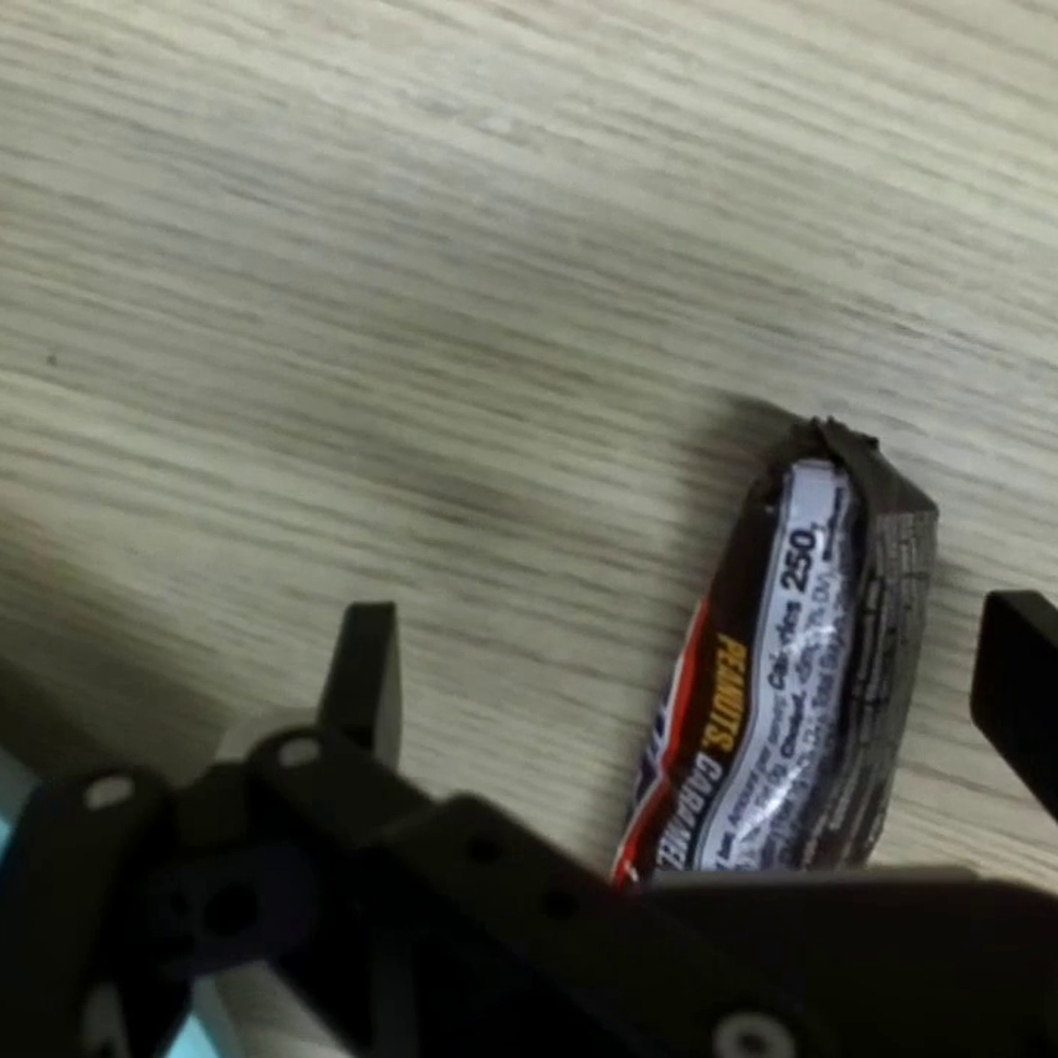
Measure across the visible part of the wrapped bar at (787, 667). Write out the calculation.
True size ≈ 3.4 cm
Opposite edges: (685, 642), (912, 698)
Size in pixels = sqrt((912 - 685)^2 + (698 - 642)^2) = 234 px
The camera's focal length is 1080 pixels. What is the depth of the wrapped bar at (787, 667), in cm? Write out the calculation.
Distance from the camera = focal length * true size / size in pixels = 1080 * 3.4 / 234 = 15.7 cm
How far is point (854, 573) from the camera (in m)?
0.147
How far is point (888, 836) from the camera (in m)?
0.182
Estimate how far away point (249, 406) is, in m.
0.170
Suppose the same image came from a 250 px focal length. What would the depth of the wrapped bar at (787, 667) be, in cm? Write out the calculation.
Distance from the camera = focal length * true size / size in pixels = 250 * 3.4 / 234 = 3.6 cm
